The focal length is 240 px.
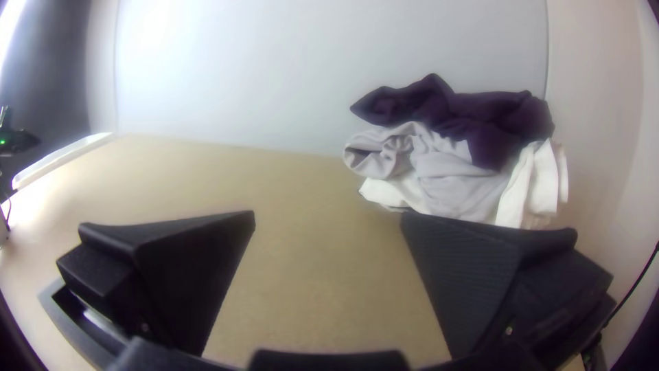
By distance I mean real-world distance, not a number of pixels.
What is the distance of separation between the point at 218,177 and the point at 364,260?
0.33 metres

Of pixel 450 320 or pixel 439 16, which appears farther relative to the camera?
pixel 439 16

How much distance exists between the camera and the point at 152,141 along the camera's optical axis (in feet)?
2.03

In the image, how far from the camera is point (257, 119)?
28.03 inches

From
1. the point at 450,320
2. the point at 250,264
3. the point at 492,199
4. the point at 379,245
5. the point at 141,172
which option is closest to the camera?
the point at 450,320

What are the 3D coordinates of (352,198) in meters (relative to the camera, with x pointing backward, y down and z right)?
(-0.398, 0.070, 0.038)

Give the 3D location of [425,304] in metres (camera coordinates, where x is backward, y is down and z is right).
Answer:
(-0.196, 0.152, 0.099)

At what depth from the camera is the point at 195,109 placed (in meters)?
0.74

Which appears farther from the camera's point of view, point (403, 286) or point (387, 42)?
point (387, 42)

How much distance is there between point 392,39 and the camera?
1.830 ft

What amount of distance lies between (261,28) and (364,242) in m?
0.64

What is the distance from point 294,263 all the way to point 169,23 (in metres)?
0.96

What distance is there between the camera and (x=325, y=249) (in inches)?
10.96

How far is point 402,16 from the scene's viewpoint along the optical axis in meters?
0.53

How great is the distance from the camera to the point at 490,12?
464mm

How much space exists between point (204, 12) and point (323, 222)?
783 millimetres

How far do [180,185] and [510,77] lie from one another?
2.897 feet

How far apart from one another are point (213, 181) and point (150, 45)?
0.80m

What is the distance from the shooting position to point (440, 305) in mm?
69

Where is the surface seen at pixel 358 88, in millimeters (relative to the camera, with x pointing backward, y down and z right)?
(-622, -189, 78)

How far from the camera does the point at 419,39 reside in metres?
0.54

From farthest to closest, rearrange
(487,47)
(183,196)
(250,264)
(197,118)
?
(197,118) > (487,47) > (183,196) > (250,264)

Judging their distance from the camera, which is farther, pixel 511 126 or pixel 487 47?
pixel 487 47
